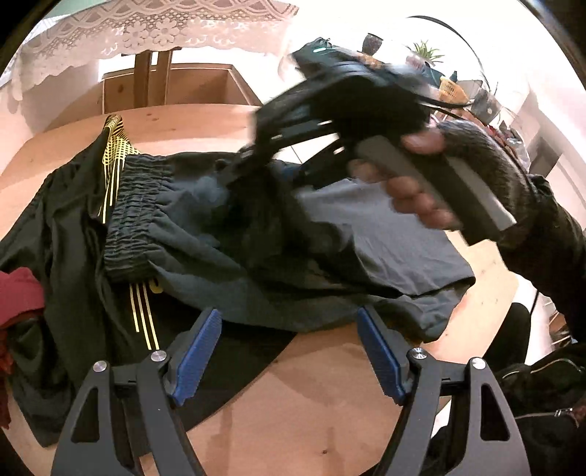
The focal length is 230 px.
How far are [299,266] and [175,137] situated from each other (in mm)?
318

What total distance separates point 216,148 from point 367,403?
0.414 metres

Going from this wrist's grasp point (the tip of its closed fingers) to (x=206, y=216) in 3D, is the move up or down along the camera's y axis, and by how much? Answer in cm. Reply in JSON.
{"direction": "up", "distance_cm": 6.5}

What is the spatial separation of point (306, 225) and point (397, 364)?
13.7cm

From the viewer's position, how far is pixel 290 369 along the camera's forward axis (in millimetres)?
179

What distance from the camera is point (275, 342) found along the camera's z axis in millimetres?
185

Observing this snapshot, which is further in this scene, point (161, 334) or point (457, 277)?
point (457, 277)

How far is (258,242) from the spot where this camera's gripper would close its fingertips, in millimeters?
78

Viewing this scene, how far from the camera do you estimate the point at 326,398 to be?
6.77 inches

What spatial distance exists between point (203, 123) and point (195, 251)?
333 mm

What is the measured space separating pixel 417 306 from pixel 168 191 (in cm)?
28.7

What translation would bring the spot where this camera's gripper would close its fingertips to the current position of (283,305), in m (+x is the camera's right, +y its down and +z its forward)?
(-0.005, 0.015, 0.062)

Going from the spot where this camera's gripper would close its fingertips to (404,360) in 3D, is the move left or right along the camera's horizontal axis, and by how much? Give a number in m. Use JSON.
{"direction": "right", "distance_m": 0.043}

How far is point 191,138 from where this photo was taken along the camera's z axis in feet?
1.094

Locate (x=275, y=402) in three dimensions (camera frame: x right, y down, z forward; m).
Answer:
(-0.013, 0.133, 0.161)

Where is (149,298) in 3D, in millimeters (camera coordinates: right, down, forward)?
(-122, 43, 163)

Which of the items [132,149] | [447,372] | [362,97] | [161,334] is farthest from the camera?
[132,149]

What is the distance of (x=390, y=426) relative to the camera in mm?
168

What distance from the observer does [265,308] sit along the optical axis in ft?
0.605

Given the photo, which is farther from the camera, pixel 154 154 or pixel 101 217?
pixel 154 154

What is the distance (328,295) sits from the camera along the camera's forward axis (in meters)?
0.210

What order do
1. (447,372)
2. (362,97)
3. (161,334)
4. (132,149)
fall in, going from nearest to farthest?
(447,372) → (362,97) → (161,334) → (132,149)

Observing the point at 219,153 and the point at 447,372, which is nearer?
the point at 447,372

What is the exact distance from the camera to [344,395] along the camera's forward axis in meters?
0.178

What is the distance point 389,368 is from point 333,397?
138 millimetres

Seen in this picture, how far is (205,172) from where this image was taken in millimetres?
234

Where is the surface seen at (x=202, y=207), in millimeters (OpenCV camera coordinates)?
(-82, -38, 198)
